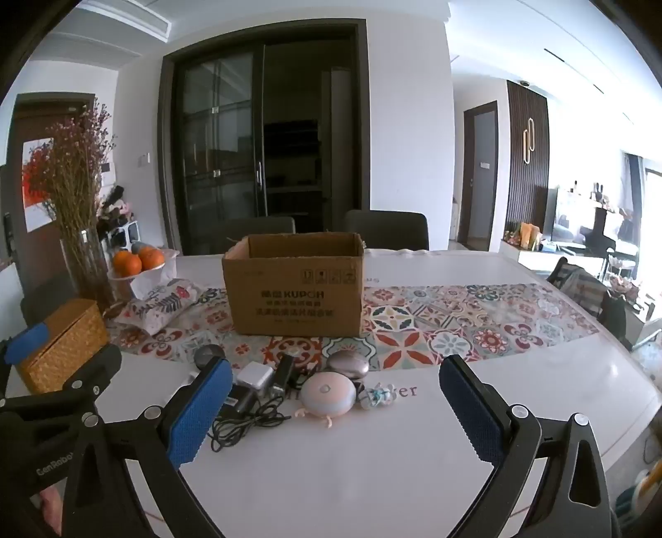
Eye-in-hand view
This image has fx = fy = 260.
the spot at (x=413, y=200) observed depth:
1.60 metres
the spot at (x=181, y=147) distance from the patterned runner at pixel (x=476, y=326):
2.12 metres
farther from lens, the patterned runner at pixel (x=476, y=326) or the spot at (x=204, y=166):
the spot at (x=204, y=166)
